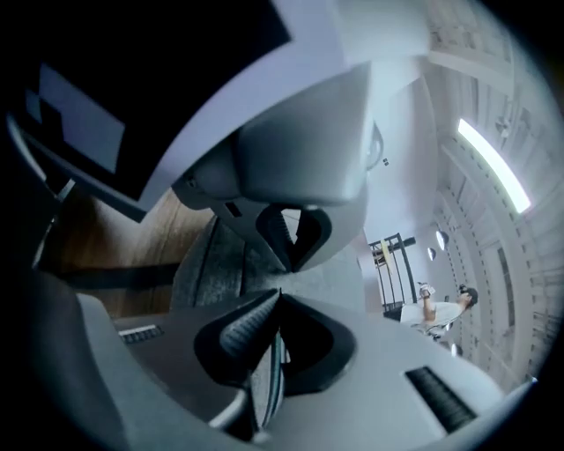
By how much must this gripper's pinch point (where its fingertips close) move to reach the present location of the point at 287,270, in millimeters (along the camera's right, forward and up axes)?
(12, 21, 6)

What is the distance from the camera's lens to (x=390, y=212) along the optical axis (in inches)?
119.21

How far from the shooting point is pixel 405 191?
2.508 m

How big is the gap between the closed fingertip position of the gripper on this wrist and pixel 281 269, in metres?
0.022

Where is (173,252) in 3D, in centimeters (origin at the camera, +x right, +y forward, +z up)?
(-15.1, 15.2, -4.0)

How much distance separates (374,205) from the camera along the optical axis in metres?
2.928

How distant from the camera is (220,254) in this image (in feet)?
0.364

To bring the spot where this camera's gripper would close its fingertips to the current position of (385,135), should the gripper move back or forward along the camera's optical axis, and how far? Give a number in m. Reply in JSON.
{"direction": "forward", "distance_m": 1.577}

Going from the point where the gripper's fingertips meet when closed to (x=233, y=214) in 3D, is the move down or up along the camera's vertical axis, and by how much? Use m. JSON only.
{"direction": "up", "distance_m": 0.060}

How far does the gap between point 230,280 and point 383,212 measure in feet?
13.278

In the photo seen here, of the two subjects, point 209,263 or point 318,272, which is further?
point 318,272

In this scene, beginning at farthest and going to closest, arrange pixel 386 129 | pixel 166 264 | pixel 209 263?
1. pixel 386 129
2. pixel 166 264
3. pixel 209 263

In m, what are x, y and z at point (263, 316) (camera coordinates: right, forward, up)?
(-0.011, 0.065, -0.051)

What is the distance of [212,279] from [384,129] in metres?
2.801

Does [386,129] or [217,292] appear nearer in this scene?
[217,292]

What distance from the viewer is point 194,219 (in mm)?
190

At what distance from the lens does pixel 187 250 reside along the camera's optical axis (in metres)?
0.164

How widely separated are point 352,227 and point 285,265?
0.237 feet

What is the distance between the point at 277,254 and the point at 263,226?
3.1cm

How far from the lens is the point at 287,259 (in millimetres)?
126

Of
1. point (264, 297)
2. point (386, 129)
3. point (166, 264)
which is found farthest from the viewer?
point (386, 129)

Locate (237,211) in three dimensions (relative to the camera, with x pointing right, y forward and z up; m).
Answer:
(-0.033, 0.096, 0.009)

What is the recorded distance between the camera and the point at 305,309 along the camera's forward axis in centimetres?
6.2

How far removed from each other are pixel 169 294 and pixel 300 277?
163 millimetres

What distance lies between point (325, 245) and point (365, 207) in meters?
0.044

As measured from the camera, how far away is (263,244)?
0.111 meters

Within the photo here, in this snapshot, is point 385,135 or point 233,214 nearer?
point 233,214
